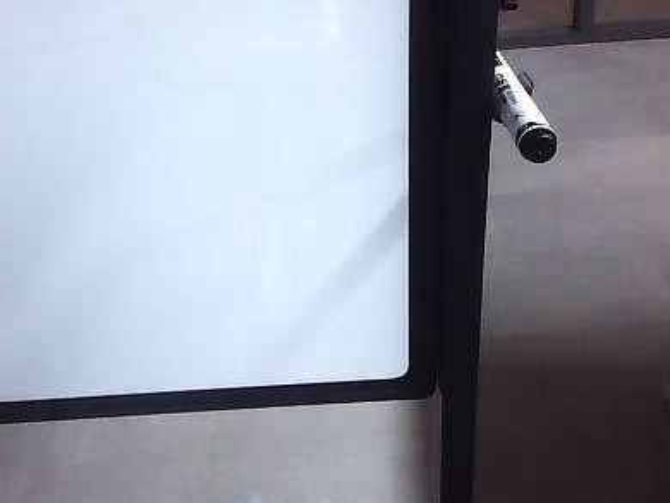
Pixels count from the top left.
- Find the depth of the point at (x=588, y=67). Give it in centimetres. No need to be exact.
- 296cm
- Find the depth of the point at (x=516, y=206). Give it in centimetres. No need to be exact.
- 211cm
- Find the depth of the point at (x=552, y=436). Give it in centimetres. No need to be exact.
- 141cm
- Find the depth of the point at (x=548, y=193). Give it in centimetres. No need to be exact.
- 215cm
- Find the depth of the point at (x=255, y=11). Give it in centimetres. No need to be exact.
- 35cm
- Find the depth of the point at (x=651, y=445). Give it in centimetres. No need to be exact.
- 138cm
